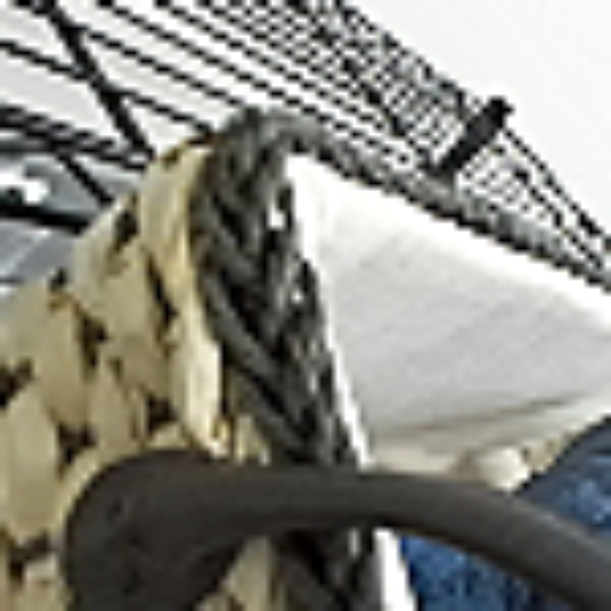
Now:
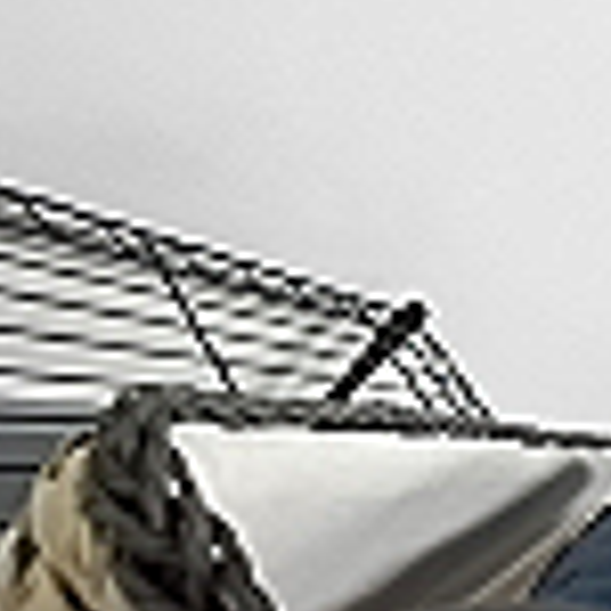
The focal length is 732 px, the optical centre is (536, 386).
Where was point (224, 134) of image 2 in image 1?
out of view
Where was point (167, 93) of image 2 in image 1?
out of view
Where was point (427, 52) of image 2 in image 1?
out of view
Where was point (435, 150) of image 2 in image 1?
out of view
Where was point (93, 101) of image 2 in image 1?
out of view
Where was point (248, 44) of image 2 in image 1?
out of view
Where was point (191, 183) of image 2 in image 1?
out of view
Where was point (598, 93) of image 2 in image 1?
out of view
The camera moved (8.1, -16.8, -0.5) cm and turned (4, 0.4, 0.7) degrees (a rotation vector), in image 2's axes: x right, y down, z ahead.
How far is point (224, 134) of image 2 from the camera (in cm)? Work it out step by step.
Match in image 1: out of view, so can't triangulate
Depth ≈ 58.7 cm
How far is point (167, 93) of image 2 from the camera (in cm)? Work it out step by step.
Match in image 1: out of view, so can't triangulate
Depth ≈ 53.5 cm
